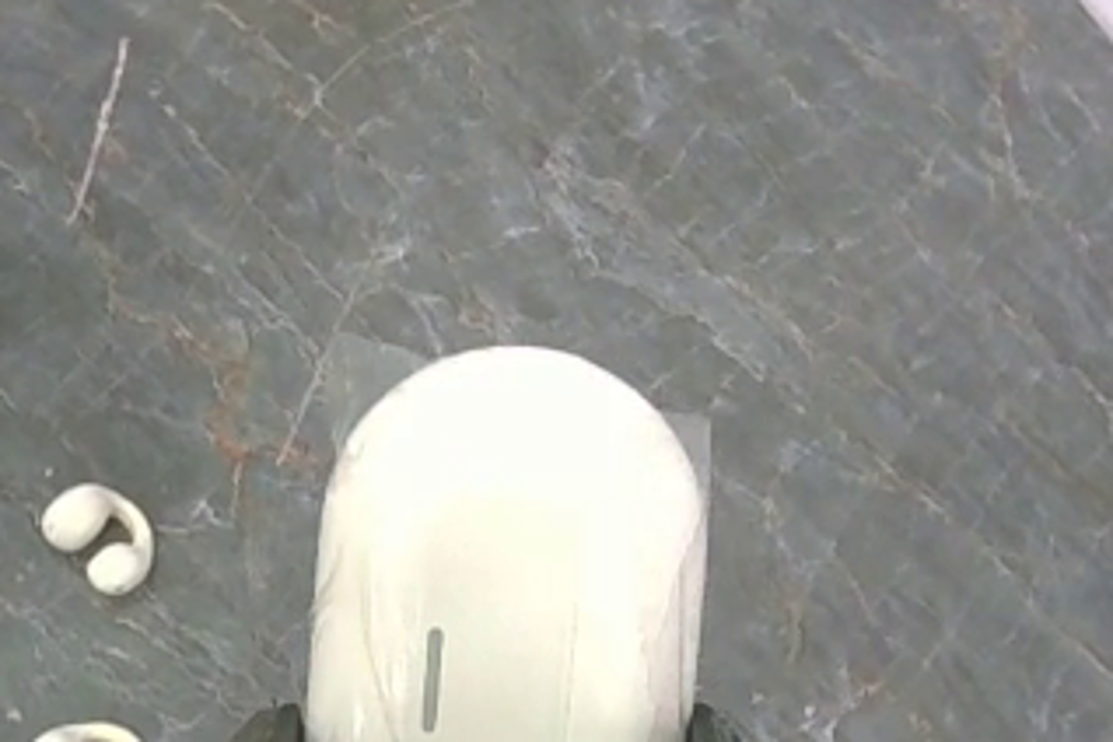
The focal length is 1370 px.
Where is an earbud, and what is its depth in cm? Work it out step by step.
Location: (85, 505)
Opposite edges: (62, 494), (146, 578)
Span in pixels = √((146 - 62)² + (578 - 494)²) = 119 px
Real span ≈ 2.8 cm
Distance from the camera = focal length · real span / span in pixels = 1370 · 2.8 / 119 = 32.2 cm
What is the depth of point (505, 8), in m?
0.450
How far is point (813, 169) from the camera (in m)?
0.461
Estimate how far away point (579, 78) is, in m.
0.447
